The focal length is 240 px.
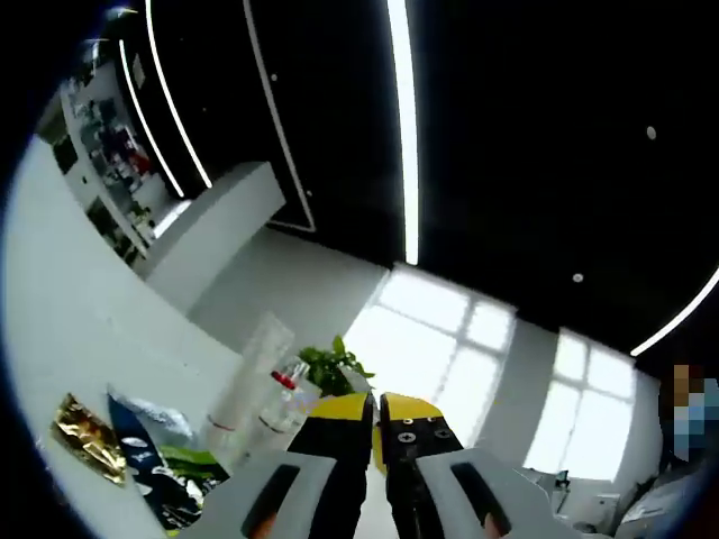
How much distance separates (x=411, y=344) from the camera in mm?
2476

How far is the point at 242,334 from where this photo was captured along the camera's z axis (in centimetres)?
257.8

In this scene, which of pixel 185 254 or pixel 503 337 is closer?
pixel 185 254

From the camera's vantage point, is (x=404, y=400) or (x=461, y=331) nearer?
(x=404, y=400)

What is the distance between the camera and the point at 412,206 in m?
2.045

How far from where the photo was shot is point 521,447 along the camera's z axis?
1576mm

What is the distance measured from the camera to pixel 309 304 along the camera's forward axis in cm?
279.8

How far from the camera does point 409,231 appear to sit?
7.624ft

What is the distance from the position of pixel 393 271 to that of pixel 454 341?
117.2 cm

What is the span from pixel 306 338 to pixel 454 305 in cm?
175.7

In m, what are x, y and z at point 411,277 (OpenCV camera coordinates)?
(0.509, -0.066, 2.969)

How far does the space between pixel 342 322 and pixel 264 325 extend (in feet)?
8.002

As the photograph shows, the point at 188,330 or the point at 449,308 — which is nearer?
the point at 188,330

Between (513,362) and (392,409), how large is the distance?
2.717 meters

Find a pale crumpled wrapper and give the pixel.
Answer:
(157, 412)

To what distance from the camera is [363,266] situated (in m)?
3.081

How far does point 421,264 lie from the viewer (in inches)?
120.28

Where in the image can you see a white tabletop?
(67, 337)

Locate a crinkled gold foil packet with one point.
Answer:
[85, 438]

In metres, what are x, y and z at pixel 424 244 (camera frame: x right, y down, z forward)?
(0.632, -0.466, 2.776)

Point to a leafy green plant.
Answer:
[334, 367]
